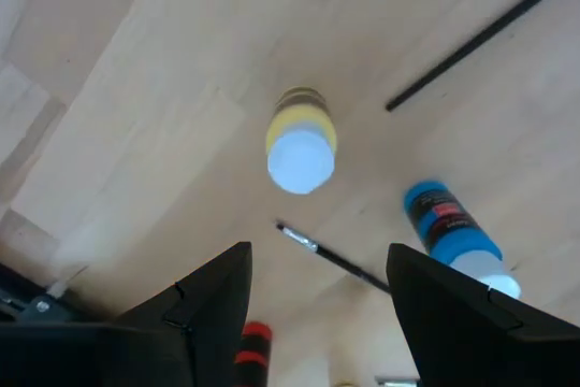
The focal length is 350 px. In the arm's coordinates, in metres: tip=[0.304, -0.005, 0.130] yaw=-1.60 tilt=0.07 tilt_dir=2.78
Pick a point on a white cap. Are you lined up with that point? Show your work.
White cap: pixel (300, 144)
Spot straight below the gripper: (306, 142)
Gap right in the image ≈ -0.006 m
Gap up in the image ≈ 0.026 m
Image right, in the arm's axes = (cos(yaw), sin(yaw)) = (cos(-1.60), sin(-1.60)) = (-0.029, -1.000)
Image up, in the arm's axes = (-sin(yaw), cos(yaw)) = (1.000, -0.029)
Move = gap right * image right + gap up * image up = -0.006 * (-0.029, -1.000) + 0.026 * (1.000, -0.029) = (0.026, 0.005) m
Target = tip + move = (0.304, -0.005) + (0.026, 0.005) = (0.330, 0.000) m
Distance to move = sqrt(0.026^2 + 0.005^2) = 0.026 m
Lined up (within 0.02 m)? 0.026 >= 0.02, so no
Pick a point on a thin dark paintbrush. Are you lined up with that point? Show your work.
Thin dark paintbrush: pixel (332, 255)
Spot straight below the gripper: (306, 142)
Gap right in the image ≈ 0.023 m
Gap up in the image ≈ -0.091 m
Image right, in the arm's axes = (cos(yaw), sin(yaw)) = (cos(-1.60), sin(-1.60)) = (-0.029, -1.000)
Image up, in the arm's axes = (-sin(yaw), cos(yaw)) = (1.000, -0.029)
Move = gap right * image right + gap up * image up = 0.023 * (-0.029, -1.000) + (-0.091) * (1.000, -0.029) = (-0.092, -0.020) m
Target = tip + move = (0.304, -0.005) + (-0.092, -0.020) = (0.212, -0.025) m
Distance to move = sqrt((-0.092)^2 + (-0.020)^2) = 0.094 m
Lined up (within 0.02 m)? 0.094 >= 0.02, so no
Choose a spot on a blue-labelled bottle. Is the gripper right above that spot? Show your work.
Blue-labelled bottle: pixel (453, 232)
Spot straight below the gripper: (306, 142)
Gap right in the image ≈ 0.080 m
Gap up in the image ≈ -0.033 m
Image right, in the arm's axes = (cos(yaw), sin(yaw)) = (cos(-1.60), sin(-1.60)) = (-0.029, -1.000)
Image up, in the arm's axes = (-sin(yaw), cos(yaw)) = (1.000, -0.029)
Move = gap right * image right + gap up * image up = 0.080 * (-0.029, -1.000) + (-0.033) * (1.000, -0.029) = (-0.035, -0.079) m
Target = tip + move = (0.304, -0.005) + (-0.035, -0.079) = (0.269, -0.084) m
Distance to move = sqrt((-0.035)^2 + (-0.079)^2) = 0.086 m
Lined up (within 0.02 m)? 0.086 >= 0.02, so no
